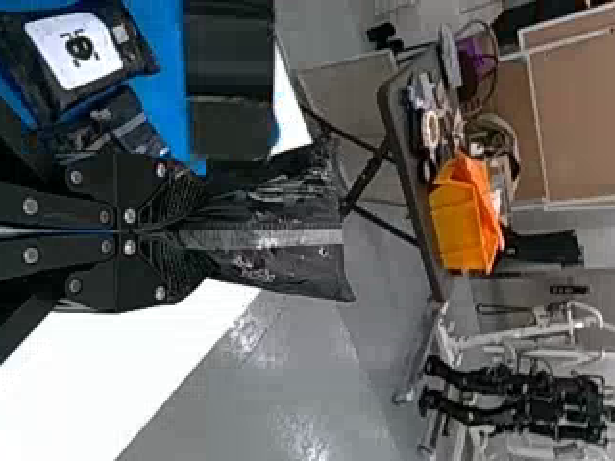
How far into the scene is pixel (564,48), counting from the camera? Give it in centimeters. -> 279.7
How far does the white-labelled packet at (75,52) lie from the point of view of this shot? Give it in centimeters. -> 37.0
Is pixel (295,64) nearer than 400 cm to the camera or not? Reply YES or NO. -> YES.
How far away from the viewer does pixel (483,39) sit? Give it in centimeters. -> 288.1
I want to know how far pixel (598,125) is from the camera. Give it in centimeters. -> 292.4
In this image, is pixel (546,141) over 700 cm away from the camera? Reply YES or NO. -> NO.
